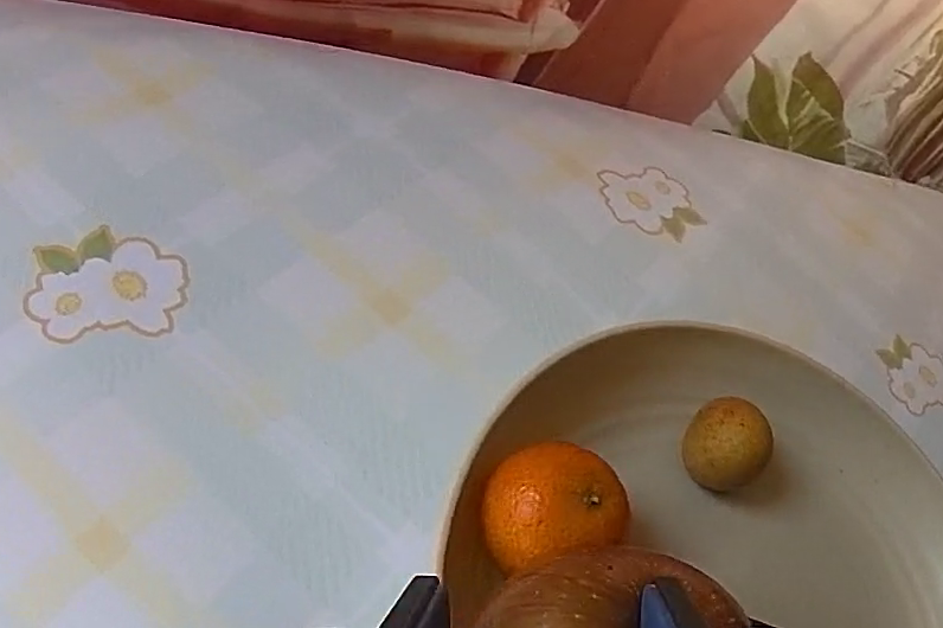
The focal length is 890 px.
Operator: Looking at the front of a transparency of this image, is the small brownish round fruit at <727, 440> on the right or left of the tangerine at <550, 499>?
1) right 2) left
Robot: 1
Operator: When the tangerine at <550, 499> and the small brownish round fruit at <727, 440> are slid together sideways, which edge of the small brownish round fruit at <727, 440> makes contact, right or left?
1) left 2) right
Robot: 1
